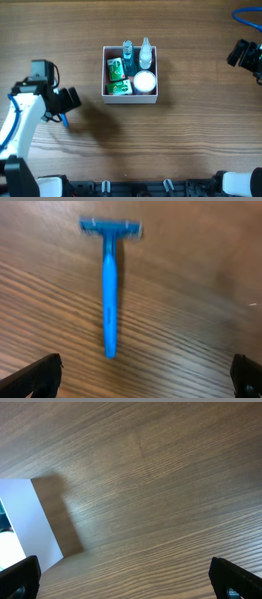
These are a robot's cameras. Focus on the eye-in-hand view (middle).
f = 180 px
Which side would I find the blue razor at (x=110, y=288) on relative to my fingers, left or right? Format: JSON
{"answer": "left"}
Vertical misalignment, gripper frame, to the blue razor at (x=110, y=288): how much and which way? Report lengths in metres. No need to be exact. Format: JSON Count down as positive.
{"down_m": -0.02}
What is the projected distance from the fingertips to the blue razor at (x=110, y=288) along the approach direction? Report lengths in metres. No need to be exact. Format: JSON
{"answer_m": 0.05}
